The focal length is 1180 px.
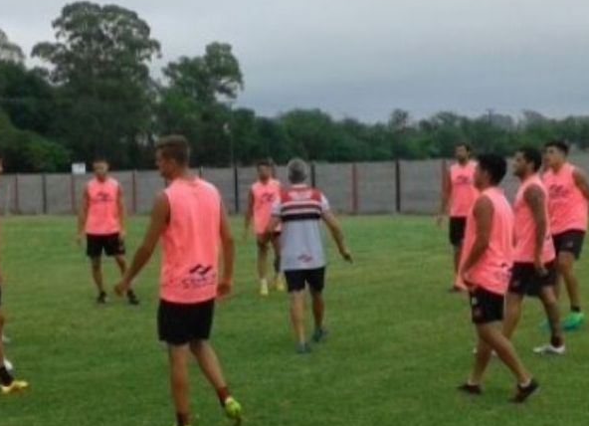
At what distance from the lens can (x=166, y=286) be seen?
809 centimetres

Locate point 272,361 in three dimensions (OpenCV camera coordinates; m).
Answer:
(-0.22, 1.43, 11.35)

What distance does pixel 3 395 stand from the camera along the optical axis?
1003 centimetres

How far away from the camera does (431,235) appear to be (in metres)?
30.9

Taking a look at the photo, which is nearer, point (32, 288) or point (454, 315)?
point (454, 315)

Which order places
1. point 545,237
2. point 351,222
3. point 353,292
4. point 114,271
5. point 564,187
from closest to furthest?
point 545,237 → point 564,187 → point 353,292 → point 114,271 → point 351,222

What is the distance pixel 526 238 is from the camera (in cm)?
1071

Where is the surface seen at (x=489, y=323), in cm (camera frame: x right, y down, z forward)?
(151, 86, 914)

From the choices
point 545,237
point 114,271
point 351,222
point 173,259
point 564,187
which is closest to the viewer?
point 173,259

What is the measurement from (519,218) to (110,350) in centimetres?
449

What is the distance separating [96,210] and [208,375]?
350 inches

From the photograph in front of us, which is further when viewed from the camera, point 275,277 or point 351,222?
point 351,222

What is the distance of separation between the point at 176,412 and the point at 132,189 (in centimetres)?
5438

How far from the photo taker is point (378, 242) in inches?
1149

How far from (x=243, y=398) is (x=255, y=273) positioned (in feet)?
38.1

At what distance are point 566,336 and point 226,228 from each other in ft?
17.6

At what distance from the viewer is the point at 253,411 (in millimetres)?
9124

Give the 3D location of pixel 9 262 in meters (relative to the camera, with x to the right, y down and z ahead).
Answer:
(-6.46, 1.12, 26.60)

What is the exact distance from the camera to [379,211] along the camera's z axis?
55656 millimetres

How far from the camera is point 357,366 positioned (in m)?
11.0

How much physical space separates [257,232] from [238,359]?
7487 millimetres

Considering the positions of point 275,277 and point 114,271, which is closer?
point 275,277

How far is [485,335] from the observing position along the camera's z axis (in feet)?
30.0
